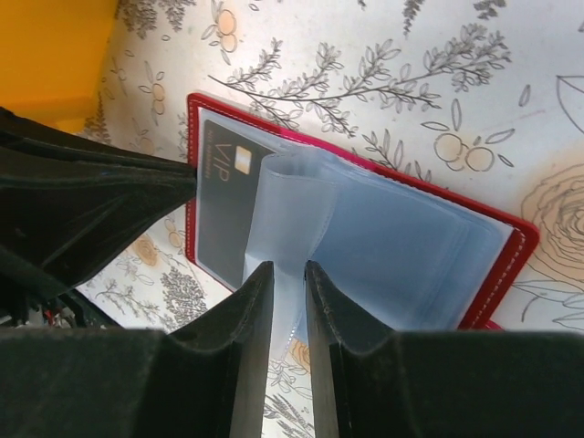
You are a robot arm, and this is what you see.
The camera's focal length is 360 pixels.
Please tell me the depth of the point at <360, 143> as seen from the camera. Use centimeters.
13.7 centimeters

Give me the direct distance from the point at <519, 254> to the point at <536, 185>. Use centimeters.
2.3 centimeters

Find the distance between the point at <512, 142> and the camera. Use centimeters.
10.9 centimeters

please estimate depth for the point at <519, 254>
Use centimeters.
11.5 centimeters

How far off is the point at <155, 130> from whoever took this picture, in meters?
0.204 meters

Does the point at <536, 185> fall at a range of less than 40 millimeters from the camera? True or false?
false

